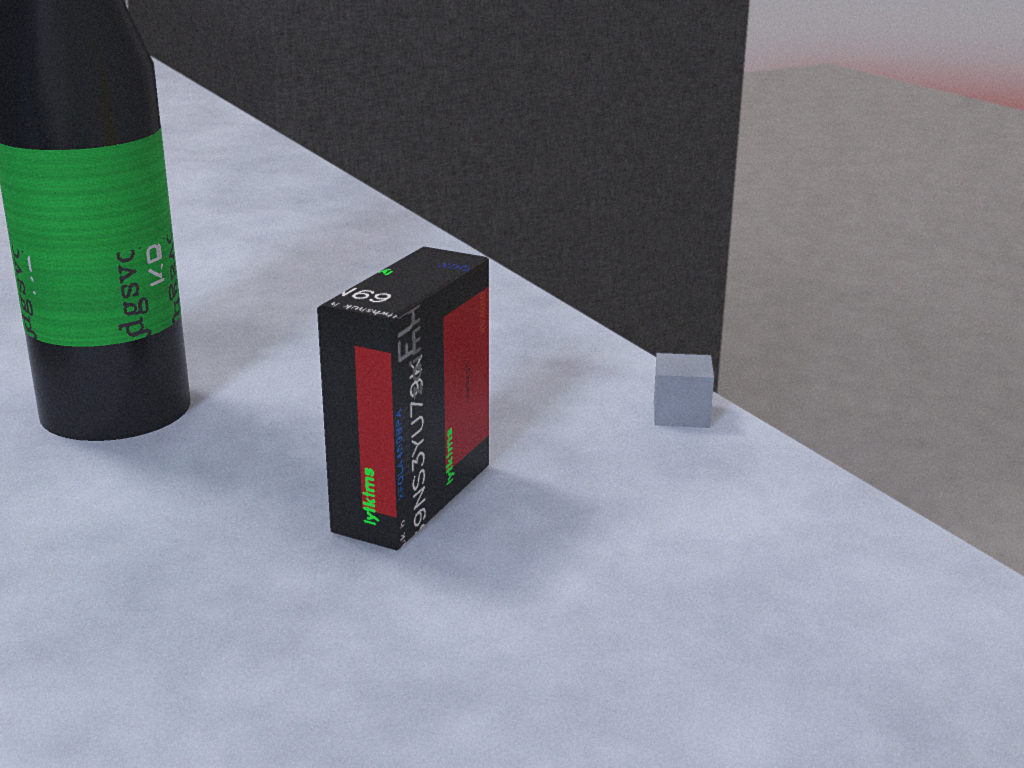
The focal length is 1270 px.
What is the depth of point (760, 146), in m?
4.597
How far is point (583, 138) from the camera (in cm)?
147.0
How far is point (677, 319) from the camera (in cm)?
164.6
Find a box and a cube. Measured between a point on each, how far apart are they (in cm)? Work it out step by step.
Box: at (405, 393), depth ≈ 40.6 cm
Cube: at (683, 390), depth ≈ 50.3 cm
Gap across the image ≈ 10.2 cm
Depth gap = 50.3 - 40.6 = 9.7 cm
Straight-line distance = √(gap across the image² + depth gap²) = √(10.2² + 9.7²) = 14.1 cm
